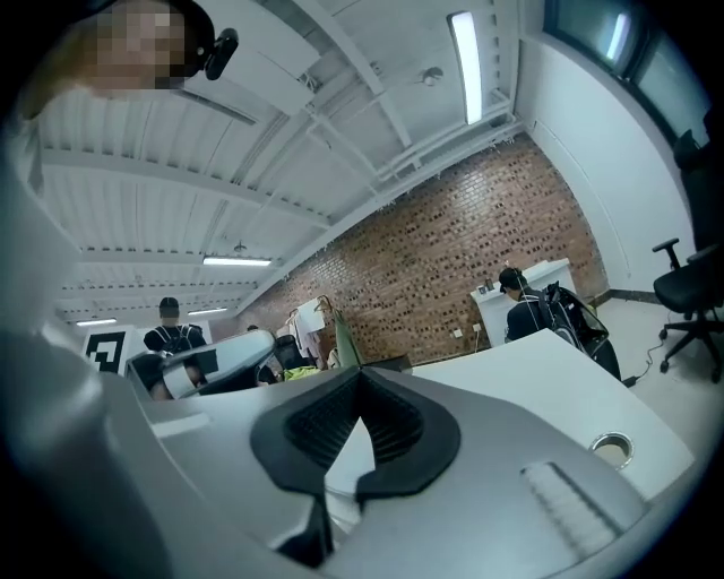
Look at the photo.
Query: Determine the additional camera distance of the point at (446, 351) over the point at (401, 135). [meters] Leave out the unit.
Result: 0.51
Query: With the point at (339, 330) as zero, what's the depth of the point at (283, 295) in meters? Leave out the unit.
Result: 1.34
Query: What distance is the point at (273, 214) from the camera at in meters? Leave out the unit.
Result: 2.26
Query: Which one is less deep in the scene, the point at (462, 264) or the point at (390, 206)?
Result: point at (462, 264)
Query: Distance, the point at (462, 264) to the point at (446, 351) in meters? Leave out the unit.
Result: 1.11
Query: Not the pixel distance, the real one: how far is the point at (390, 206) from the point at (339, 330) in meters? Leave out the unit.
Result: 1.89
